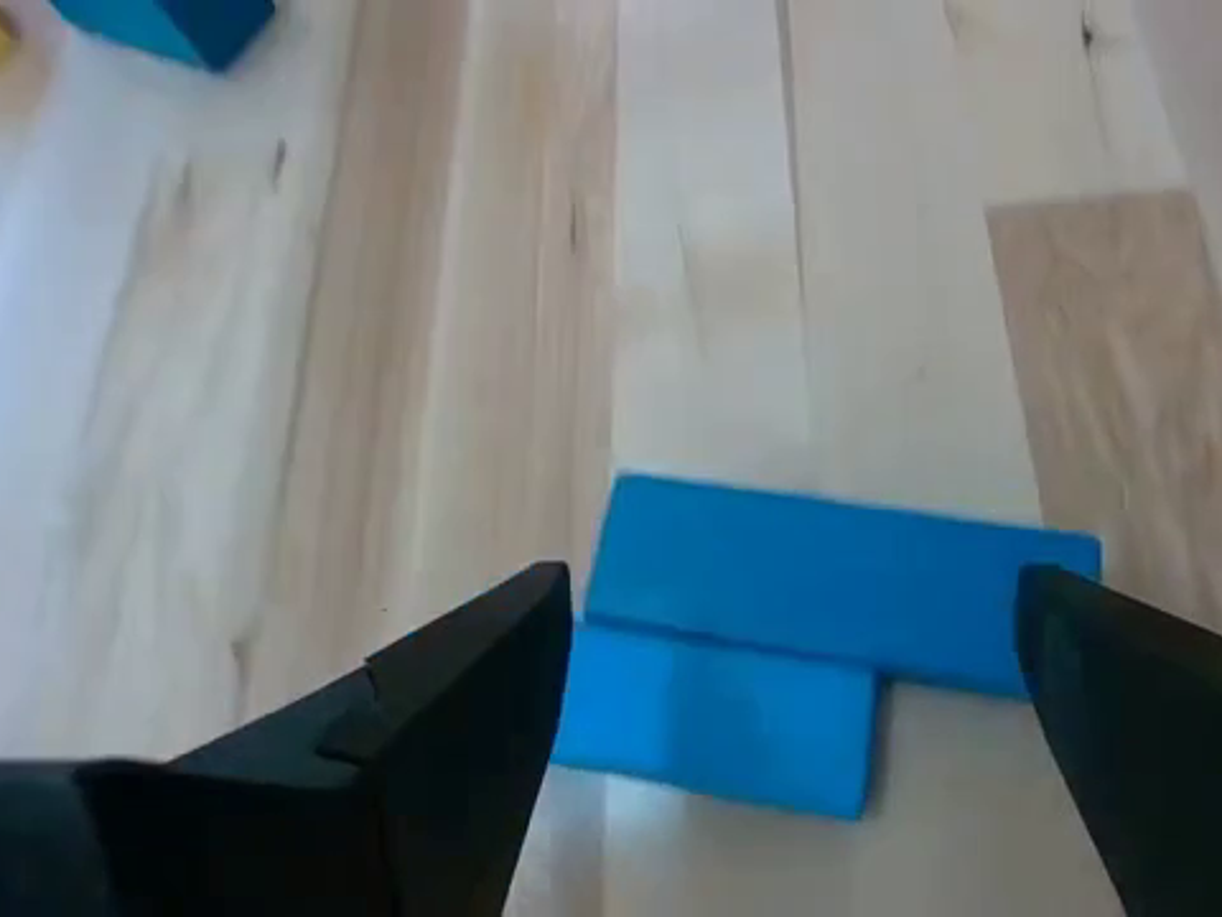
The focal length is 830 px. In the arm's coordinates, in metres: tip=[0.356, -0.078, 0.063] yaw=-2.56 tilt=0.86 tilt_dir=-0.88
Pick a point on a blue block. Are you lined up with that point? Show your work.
Blue block: at (721, 722)
Where the gripper would land if lowered straight down: (807, 679)
Offset right in the image ≈ -0.015 m
Offset up in the image ≈ -0.007 m
Image right, in the arm's axes = (cos(yaw), sin(yaw)) = (cos(-2.56), sin(-2.56)) = (-0.836, -0.549)
Image up, in the arm's axes = (-sin(yaw), cos(yaw)) = (0.549, -0.836)
Move = offset right · image right + offset up · image up = -0.015 · (-0.836, -0.549) + (-0.007) · (0.549, -0.836) = (0.009, 0.014) m
New position = tip + move = (0.356, -0.078) + (0.009, 0.014) = (0.365, -0.064) m
Length of the move = √(0.009² + 0.014²) = 0.017 m
Lined up (within 0.02 m)? 0.017 < 0.02, so yes
